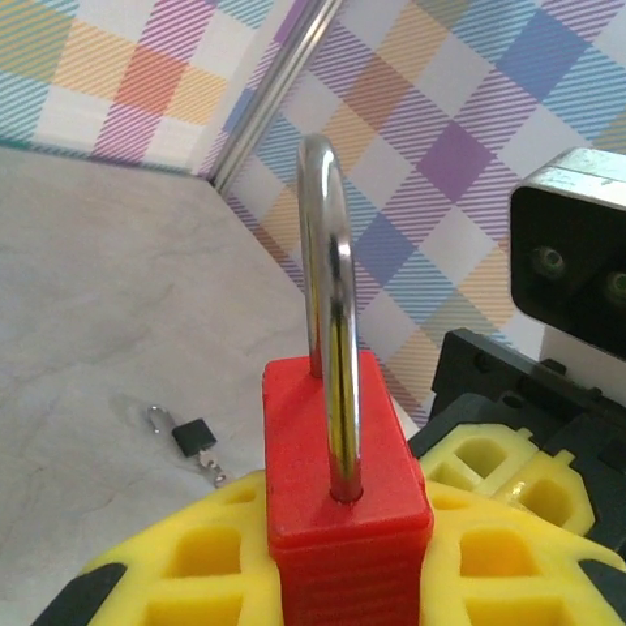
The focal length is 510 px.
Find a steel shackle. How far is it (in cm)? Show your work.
Pixel: (329, 261)
Edges: (318, 134), (346, 501)
Size in the image = sqrt((346 - 318)**2 + (501 - 134)**2) = 368 px
Actual size ~ 4.5 cm
Distance from the camera = focal length * actual size / size in the image = 510 * 4.5 / 368 = 6.2 cm
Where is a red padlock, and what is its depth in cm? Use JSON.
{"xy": [343, 457], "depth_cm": 6.2}
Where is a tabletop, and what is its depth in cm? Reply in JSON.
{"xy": [55, 327], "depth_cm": 47.0}
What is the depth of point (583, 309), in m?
0.13
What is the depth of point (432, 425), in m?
0.14
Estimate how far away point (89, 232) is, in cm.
60.1
